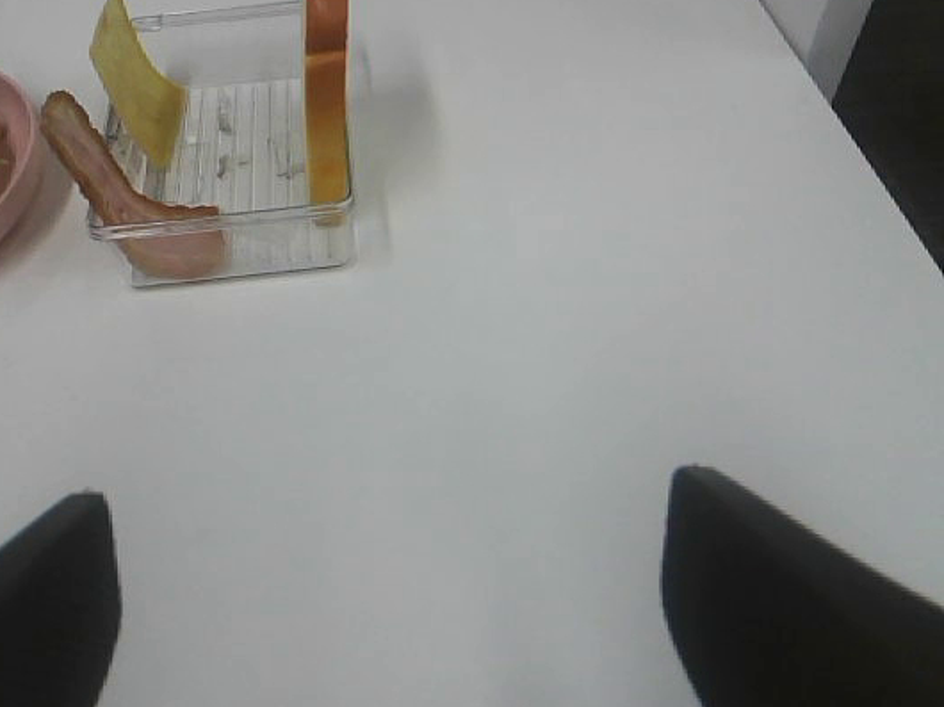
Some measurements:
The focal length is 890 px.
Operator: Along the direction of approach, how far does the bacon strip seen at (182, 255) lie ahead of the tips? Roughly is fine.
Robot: 34 centimetres
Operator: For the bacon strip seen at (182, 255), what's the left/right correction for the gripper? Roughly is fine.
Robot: 10 centimetres left
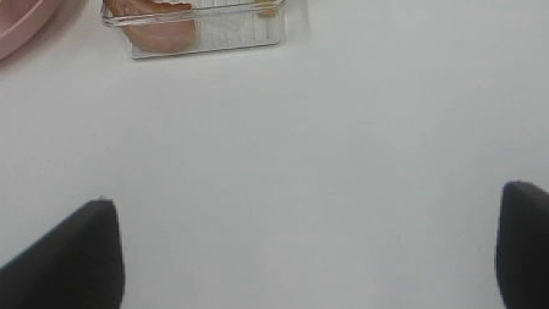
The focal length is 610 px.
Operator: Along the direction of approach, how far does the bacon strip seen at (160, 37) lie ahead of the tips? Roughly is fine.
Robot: 34 centimetres
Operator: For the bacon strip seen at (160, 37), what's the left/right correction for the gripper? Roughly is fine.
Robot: 10 centimetres left
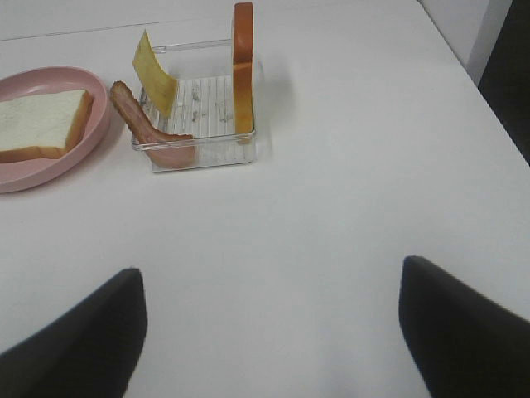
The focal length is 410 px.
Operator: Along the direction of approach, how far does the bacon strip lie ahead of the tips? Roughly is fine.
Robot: 34 centimetres
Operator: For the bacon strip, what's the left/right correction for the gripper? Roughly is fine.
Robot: 10 centimetres left
